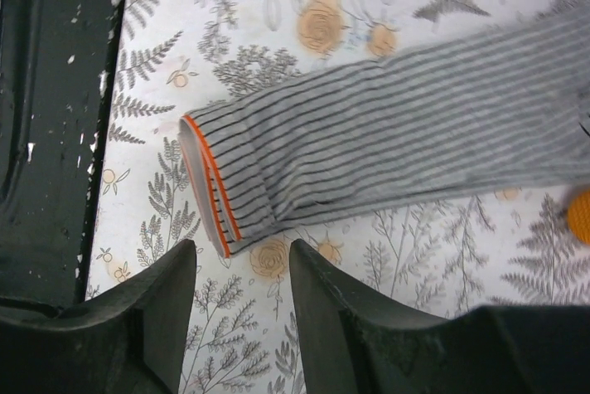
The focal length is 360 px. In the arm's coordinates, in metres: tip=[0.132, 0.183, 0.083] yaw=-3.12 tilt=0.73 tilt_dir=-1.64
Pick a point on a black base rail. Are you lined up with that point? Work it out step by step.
Black base rail: at (13, 124)
Spot straight below the gripper: (235, 223)
Error right in the picture ~ -0.130 m
Error up in the picture ~ 0.056 m
Picture right, in the arm's axes = (cos(yaw), sin(yaw)) = (cos(-3.12), sin(-3.12)) = (-1.000, -0.022)
Picture up, in the arm's axes = (-sin(yaw), cos(yaw)) = (0.022, -1.000)
Move = error right * picture right + error up * picture up = -0.130 * (-1.000, -0.022) + 0.056 * (0.022, -1.000) = (0.131, -0.053) m
New position = tip + move = (0.132, 0.183) + (0.131, -0.053) = (0.263, 0.130) m
Distance to move = sqrt(0.131**2 + (-0.053)**2) = 0.141 m
Lined up (within 0.02 m)? 0.141 >= 0.02, so no
